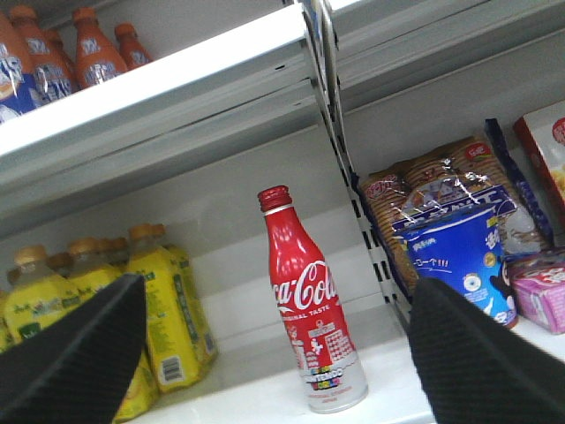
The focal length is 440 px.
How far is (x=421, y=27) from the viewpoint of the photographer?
1.225 feet

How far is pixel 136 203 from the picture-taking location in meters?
0.70

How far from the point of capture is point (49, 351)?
0.08 metres

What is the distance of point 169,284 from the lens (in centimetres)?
56.0

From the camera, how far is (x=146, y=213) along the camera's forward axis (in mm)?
697

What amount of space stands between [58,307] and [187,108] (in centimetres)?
25.3

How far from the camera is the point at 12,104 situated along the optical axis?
1.357ft

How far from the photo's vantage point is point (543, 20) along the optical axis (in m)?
0.52

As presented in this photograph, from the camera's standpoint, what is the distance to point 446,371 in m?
0.10

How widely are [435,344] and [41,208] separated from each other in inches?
25.33

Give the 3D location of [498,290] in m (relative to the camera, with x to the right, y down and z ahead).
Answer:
(0.191, 0.081, 0.396)

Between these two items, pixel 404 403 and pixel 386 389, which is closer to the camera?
pixel 404 403

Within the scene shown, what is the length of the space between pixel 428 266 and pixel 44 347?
375 mm

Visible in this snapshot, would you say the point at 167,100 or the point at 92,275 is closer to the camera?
the point at 167,100

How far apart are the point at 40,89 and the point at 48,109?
166 millimetres

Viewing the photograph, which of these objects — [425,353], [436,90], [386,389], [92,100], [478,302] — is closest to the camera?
[425,353]

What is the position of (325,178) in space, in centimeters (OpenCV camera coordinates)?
(6.1, -3.1, 65.6)

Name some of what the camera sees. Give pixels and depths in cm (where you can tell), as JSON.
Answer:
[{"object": "white shelf", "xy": [248, 375]}, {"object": "coke", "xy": [309, 309], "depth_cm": 36.3}]
